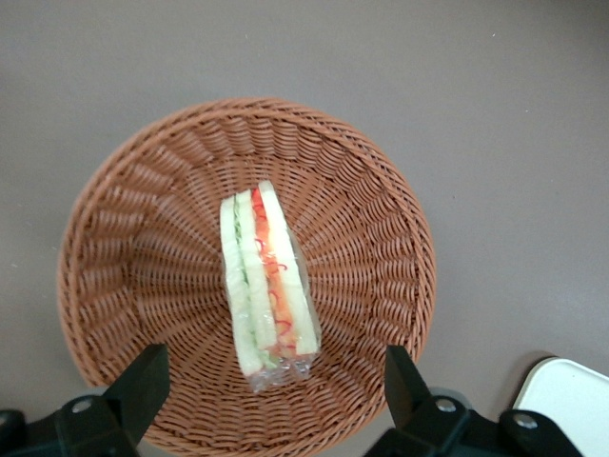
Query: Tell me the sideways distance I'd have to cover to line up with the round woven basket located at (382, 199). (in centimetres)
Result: It's 7.5 centimetres right.
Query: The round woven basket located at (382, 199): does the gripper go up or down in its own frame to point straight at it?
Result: The gripper should go up.
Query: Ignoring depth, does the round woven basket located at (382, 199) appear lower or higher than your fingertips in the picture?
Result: The round woven basket located at (382, 199) is higher in the picture.
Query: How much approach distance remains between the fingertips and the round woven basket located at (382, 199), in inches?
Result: 6.0 inches more.
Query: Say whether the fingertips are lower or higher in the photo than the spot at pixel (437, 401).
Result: In the photo, the fingertips appear higher than the spot at pixel (437, 401).
